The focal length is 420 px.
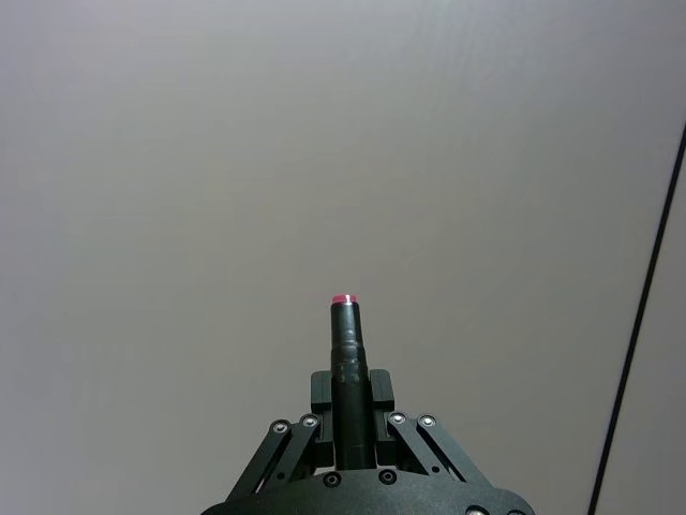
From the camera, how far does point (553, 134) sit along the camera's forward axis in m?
0.283

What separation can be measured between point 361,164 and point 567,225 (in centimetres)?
14.8

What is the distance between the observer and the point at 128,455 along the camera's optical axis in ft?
1.150

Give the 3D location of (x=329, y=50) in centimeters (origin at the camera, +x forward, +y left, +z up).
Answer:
(33.7, 0.9, 16.6)

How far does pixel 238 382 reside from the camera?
33.0 centimetres

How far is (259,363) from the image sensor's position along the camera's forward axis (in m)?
0.327

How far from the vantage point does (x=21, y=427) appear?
0.381 metres

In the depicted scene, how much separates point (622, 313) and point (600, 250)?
0.134 feet

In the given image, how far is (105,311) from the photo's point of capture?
0.372 m

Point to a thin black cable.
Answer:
(637,322)

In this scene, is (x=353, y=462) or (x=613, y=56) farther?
(x=613, y=56)

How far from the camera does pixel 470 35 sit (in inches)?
12.04

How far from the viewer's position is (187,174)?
1.192 feet

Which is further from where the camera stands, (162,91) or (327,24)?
(162,91)

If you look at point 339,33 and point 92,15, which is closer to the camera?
point 339,33

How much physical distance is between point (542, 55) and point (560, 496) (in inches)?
11.39

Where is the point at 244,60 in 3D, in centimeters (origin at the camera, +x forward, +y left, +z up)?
(35.9, 8.2, 16.9)

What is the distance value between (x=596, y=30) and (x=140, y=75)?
371 millimetres
